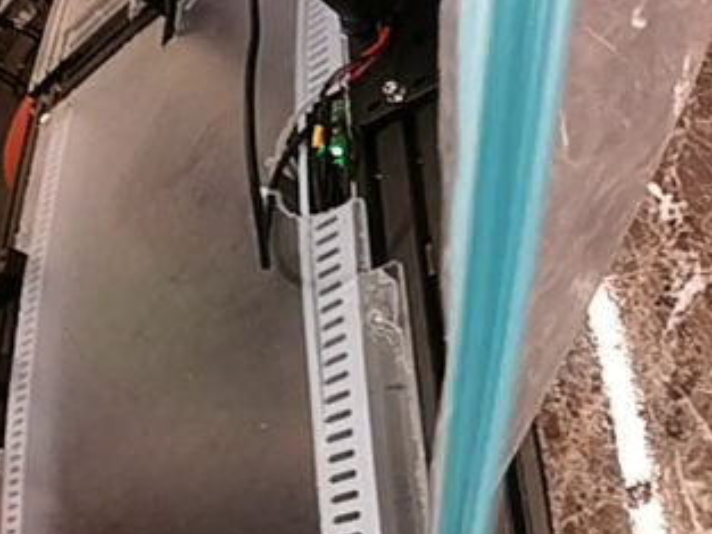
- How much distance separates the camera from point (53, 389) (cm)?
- 61.7 centimetres or so.
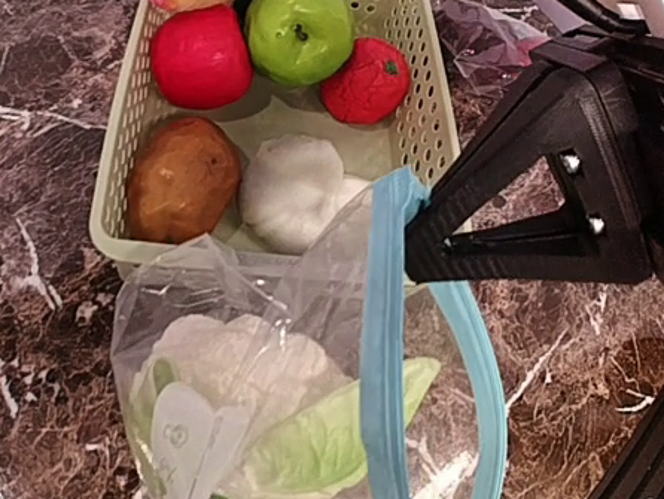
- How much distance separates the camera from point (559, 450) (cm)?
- 34.8 centimetres or so.
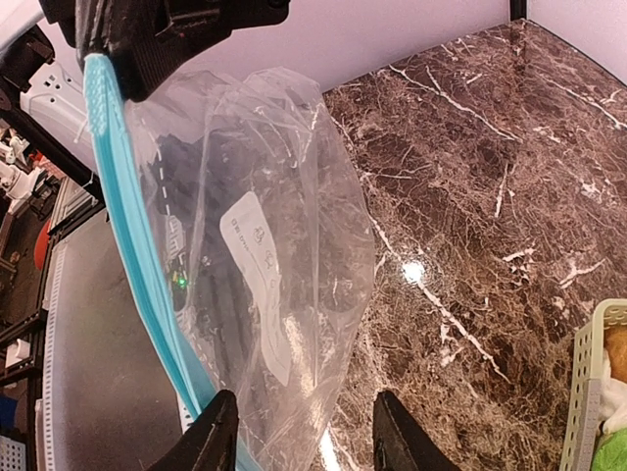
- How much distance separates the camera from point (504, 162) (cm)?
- 37.6 centimetres or so.
